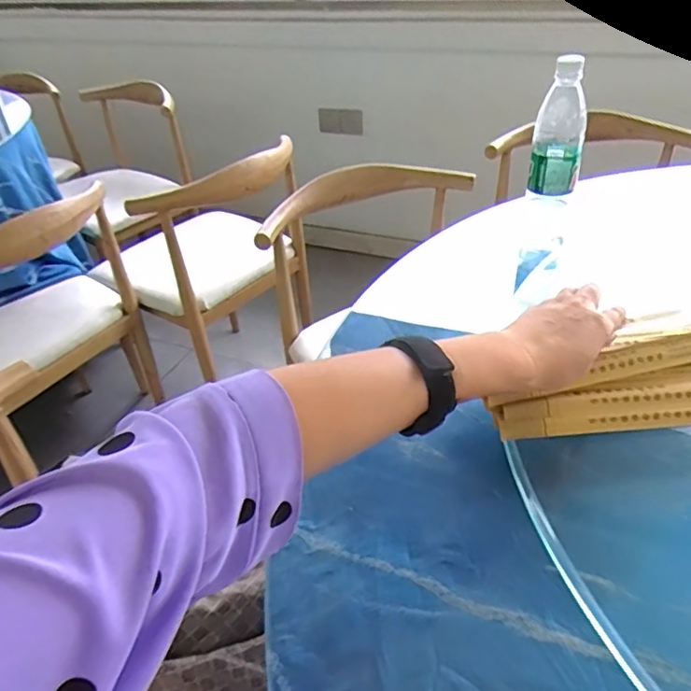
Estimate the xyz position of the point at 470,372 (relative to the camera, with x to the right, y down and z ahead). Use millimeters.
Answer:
(83, 18, 382)

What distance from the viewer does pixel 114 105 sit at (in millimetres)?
2029

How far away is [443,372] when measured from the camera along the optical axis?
366mm

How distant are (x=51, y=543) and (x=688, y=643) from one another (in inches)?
15.19

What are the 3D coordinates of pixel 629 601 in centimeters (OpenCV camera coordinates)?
(19.4, 17.5, 39.2)

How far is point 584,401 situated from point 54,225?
3.121 ft

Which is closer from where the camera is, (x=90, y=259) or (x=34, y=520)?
(x=34, y=520)

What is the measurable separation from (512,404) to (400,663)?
0.216 metres

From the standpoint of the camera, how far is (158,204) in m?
1.199

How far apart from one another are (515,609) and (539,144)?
616mm

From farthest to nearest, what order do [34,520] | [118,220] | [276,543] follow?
1. [118,220]
2. [276,543]
3. [34,520]

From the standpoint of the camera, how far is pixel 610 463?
0.459 metres

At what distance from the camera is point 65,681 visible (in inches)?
8.20

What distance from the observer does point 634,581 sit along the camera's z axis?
1.328ft

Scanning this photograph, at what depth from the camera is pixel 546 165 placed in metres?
0.776

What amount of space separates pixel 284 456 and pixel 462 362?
5.54 inches

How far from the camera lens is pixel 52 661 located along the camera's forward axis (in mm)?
201

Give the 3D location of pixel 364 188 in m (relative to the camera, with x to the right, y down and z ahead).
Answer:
(0.040, -0.329, 1.200)

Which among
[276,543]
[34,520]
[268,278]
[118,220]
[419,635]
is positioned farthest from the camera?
[118,220]

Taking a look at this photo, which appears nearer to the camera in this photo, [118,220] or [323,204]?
[323,204]

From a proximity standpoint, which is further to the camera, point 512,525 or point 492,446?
point 492,446

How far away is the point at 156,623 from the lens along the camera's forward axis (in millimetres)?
251

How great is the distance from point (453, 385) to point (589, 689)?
0.670 feet
